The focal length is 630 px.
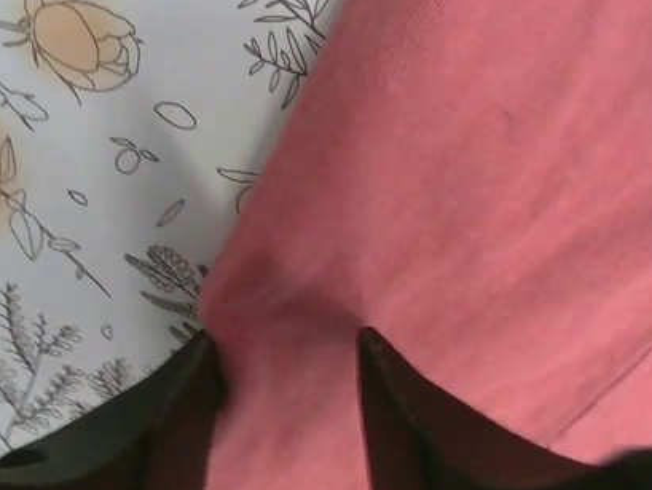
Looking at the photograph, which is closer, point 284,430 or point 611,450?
point 284,430

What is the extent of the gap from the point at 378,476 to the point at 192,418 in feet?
0.135

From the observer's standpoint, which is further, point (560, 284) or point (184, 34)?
point (560, 284)

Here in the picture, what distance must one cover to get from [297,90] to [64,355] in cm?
8.4

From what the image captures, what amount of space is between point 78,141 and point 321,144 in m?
0.047

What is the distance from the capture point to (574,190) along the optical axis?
0.139 metres

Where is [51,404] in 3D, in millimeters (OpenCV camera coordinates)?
(-70, 41, 155)

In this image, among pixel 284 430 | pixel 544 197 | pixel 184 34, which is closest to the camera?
pixel 184 34

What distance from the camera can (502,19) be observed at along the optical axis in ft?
0.380

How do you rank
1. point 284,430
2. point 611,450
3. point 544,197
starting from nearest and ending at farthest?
point 544,197 < point 284,430 < point 611,450

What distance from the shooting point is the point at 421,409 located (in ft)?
0.311

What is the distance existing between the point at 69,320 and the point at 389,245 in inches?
2.97

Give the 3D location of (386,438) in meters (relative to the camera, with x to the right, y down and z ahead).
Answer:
(0.011, 0.036, 0.116)

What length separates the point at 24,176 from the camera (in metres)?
0.122

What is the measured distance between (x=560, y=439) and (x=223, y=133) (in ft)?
0.451

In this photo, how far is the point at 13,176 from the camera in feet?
0.399

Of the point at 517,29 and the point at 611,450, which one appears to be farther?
the point at 611,450

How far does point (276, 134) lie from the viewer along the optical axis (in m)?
0.126

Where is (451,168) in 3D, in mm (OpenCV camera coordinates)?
(25, -15, 129)

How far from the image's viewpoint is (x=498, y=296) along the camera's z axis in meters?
0.150

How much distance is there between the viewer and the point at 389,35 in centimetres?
11.4

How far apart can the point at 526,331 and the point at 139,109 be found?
0.105 meters

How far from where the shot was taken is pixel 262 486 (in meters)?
0.170
